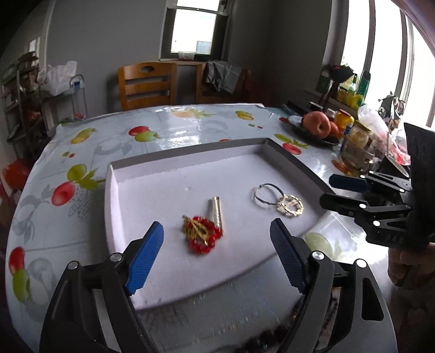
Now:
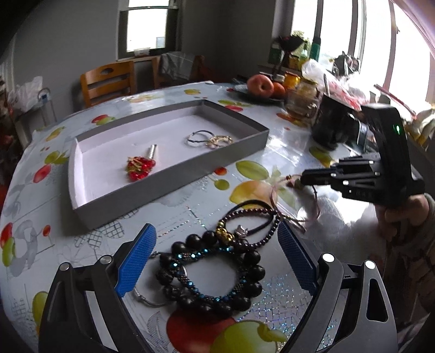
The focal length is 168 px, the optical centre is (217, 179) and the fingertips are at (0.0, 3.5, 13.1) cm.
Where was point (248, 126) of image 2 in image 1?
[315, 186]
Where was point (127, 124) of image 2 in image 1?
[178, 157]
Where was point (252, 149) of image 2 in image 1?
[319, 217]
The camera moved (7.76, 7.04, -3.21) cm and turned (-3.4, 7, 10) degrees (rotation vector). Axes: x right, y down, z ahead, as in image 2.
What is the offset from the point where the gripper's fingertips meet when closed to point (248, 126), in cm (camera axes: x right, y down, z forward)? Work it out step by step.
In image 1: (315, 186)
Lens distortion: too large to triangulate
Depth by eye ≈ 29.9 cm
Right of the camera ≈ 5.6 cm
Down from the camera ≈ -9.9 cm
Offset = (right, down, depth) - fingertips = (5.6, -9.9, 29.9) - (0.0, 3.5, 13.1) = (5.6, -13.4, 16.8) cm
If I closed now, would that point be between the fingertips? no
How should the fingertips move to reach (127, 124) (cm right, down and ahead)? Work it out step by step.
In image 1: (178, 157)
Lens distortion: too large to triangulate
Depth by eye ≈ 27.5 cm
Right of the camera ≈ -17.4 cm
Down from the camera ≈ -10.7 cm
Offset = (right, down, depth) - fingertips = (-17.4, -10.7, 27.5) - (0.0, 3.5, 13.1) = (-17.4, -14.2, 14.4) cm
If I closed now, would that point be between the fingertips? no
